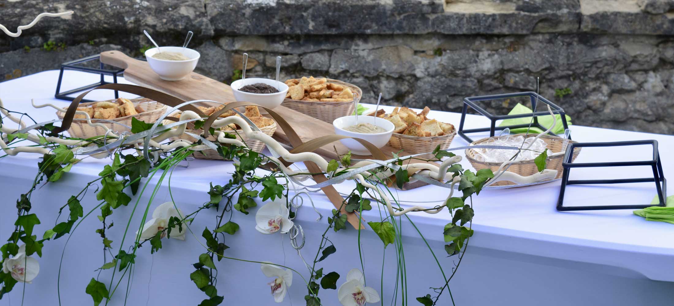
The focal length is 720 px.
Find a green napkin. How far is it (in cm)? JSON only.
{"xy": [528, 120], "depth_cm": 202.7}
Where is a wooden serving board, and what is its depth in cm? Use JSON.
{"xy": [224, 94], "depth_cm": 200.2}
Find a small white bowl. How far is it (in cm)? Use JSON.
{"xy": [366, 136], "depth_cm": 159.0}
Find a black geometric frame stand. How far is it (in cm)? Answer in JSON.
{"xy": [651, 162], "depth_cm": 148.0}
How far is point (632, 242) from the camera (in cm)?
135.7
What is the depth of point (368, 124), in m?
1.662
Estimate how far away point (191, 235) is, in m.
1.551
